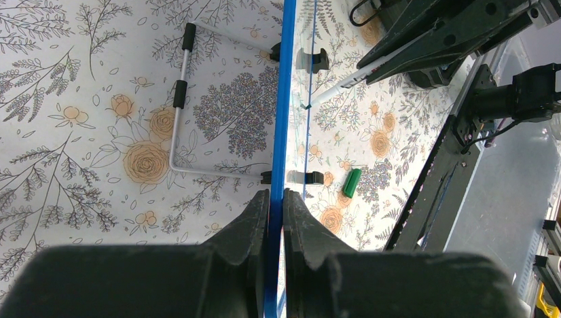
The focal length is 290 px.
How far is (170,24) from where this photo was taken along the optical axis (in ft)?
0.943

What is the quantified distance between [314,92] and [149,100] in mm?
200

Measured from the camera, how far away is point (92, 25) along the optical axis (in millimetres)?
253

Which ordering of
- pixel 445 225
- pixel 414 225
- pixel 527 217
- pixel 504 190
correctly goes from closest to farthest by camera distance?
1. pixel 414 225
2. pixel 445 225
3. pixel 504 190
4. pixel 527 217

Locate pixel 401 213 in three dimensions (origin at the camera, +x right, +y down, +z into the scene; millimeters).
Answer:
(194, 87, 467)

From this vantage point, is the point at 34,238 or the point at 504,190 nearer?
the point at 34,238

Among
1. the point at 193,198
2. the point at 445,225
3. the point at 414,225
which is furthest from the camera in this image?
the point at 445,225

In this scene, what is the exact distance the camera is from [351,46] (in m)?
0.418

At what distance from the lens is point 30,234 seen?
22.7 cm

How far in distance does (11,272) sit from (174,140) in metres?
0.158

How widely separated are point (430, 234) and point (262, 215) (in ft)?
1.612

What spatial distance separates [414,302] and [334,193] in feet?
1.205

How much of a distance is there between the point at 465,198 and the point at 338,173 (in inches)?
13.40

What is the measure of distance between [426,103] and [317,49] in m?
0.249

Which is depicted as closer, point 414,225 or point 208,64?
point 208,64

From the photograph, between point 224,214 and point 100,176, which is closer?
point 100,176

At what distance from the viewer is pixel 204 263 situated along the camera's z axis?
40 mm

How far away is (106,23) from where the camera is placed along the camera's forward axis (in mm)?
259

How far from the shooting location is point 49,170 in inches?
9.22

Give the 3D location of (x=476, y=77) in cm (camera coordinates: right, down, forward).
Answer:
(40.4, -16.7, 59.3)

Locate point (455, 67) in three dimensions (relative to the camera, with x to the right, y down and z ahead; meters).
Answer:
(0.284, -0.148, 0.468)

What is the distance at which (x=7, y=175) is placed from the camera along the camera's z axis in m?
0.221

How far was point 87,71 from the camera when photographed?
250 millimetres
